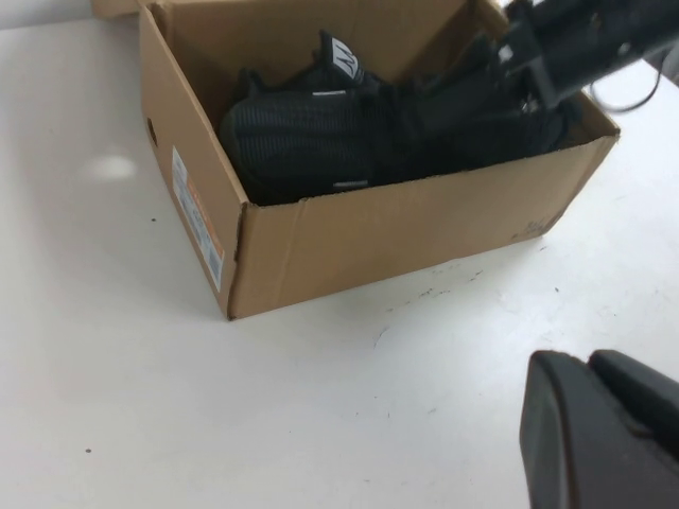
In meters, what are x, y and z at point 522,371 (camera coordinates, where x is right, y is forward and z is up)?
(0.145, 0.504, -0.080)

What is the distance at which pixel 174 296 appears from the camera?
1.565 ft

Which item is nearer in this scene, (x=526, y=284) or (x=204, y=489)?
(x=204, y=489)

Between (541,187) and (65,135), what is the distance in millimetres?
400

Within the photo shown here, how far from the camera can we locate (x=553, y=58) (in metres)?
0.388

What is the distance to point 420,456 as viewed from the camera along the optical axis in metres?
0.441

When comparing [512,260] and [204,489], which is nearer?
[204,489]

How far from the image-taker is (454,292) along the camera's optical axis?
53.9 centimetres

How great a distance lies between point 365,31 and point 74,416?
1.328ft

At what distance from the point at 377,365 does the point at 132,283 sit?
0.625 feet

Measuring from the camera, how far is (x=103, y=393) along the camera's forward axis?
16.50 inches

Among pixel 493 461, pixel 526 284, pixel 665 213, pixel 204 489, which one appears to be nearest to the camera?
pixel 204 489

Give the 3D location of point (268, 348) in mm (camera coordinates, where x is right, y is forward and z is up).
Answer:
(-49, 467, -58)

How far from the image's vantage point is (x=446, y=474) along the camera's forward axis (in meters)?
0.437

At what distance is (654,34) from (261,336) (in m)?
0.316

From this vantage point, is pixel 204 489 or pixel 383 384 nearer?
pixel 204 489

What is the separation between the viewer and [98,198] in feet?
1.699

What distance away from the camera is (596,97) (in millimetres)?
780

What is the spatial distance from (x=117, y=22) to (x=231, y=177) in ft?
1.233

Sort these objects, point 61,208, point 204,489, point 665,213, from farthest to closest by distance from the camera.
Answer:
point 665,213
point 61,208
point 204,489

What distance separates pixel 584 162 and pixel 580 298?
0.122 metres

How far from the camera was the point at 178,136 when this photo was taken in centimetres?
47.0

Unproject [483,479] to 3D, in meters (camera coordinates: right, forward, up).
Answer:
(0.100, 0.440, -0.143)
